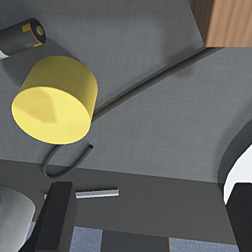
A string stretched from the cylinder located at (56, 100) to the mug located at (0, 220) would measure 17.3 cm.
Of the two, the battery located at (4, 43) and the point at (228, 38), the farther is the battery located at (4, 43).
The mug located at (0, 220) sits 25.0 cm from the camera.
The estimated depth of the point at (205, 42) from the camera is 10.2 cm.
